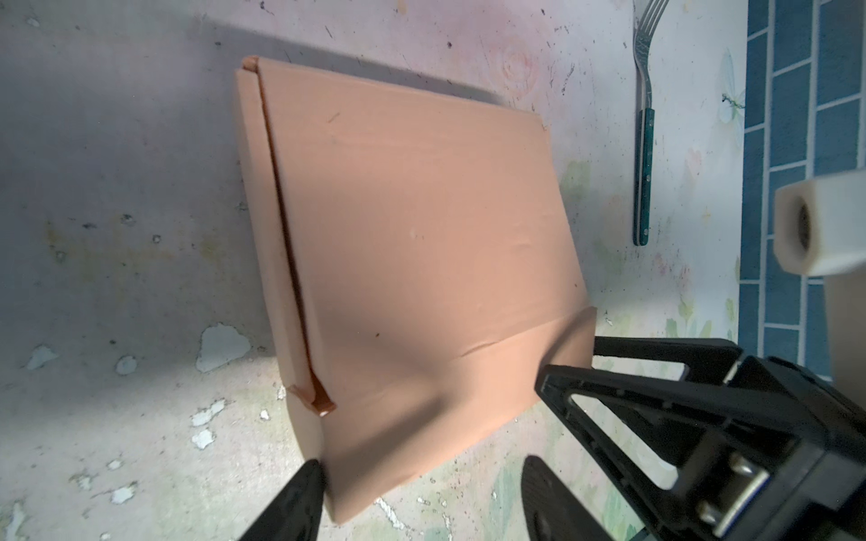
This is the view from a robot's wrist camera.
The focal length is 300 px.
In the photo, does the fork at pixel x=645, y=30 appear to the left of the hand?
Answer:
no
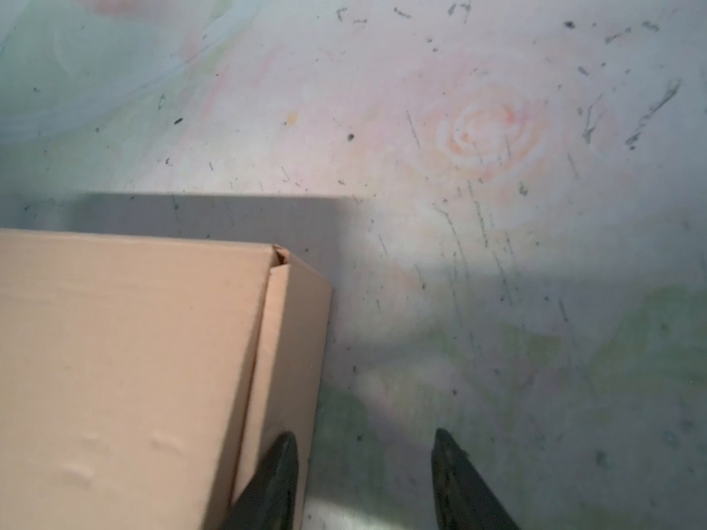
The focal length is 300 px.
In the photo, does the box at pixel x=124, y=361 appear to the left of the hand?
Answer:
yes
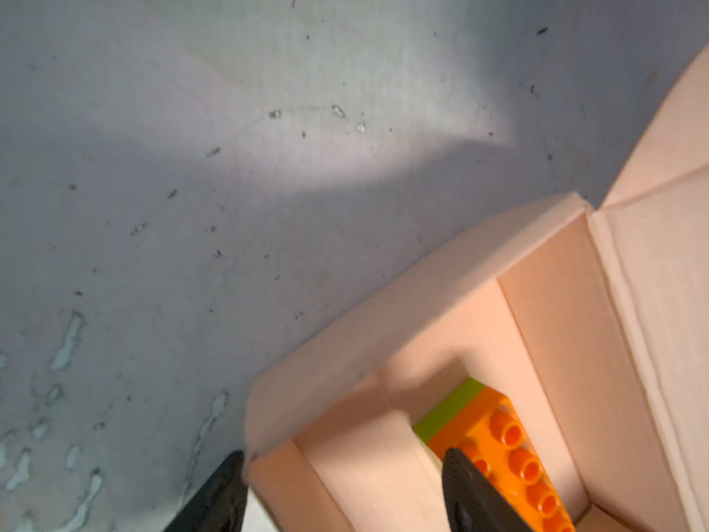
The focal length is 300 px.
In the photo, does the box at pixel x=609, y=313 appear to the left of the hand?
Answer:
no
